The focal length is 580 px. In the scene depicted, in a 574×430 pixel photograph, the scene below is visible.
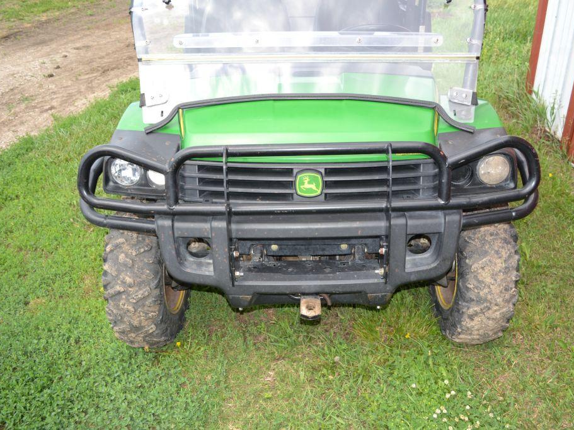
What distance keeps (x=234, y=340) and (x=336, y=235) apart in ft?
4.34

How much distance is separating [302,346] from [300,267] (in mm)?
883

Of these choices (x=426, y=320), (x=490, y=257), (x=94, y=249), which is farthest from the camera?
(x=94, y=249)

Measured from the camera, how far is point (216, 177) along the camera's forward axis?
112 inches

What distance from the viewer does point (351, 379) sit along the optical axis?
335cm

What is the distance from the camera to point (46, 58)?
9494 mm

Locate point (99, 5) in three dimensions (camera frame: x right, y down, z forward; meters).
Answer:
(-4.39, -4.92, 13.64)

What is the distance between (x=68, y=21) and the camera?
12060mm

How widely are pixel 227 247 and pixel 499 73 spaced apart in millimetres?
5768

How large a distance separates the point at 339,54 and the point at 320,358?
71.2 inches

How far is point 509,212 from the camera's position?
2916 millimetres

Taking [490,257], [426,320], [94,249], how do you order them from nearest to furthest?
[490,257]
[426,320]
[94,249]

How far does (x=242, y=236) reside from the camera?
276cm

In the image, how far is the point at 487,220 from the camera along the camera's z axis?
289 centimetres

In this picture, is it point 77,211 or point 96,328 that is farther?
point 77,211

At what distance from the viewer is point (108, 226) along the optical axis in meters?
3.03

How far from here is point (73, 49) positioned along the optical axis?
10076 millimetres

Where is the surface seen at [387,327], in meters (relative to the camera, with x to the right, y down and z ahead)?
(0.65, 0.73, 3.75)

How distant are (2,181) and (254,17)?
3555 millimetres

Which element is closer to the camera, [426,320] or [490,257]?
[490,257]

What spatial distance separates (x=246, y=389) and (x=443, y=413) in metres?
1.10

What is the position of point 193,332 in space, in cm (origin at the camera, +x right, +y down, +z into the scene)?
(-61, 76, 377)
